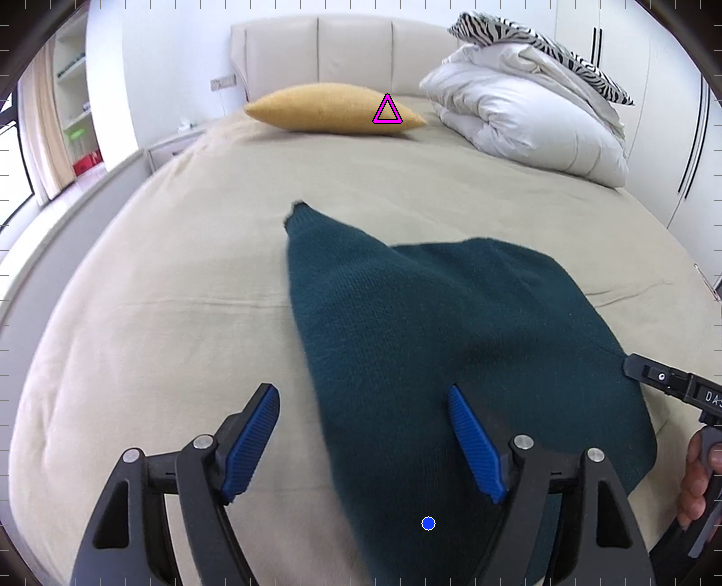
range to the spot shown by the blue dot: 8.5 centimetres.
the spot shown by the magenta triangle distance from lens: 50.9 centimetres.
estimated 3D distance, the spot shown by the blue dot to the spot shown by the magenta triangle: 69.8 centimetres.
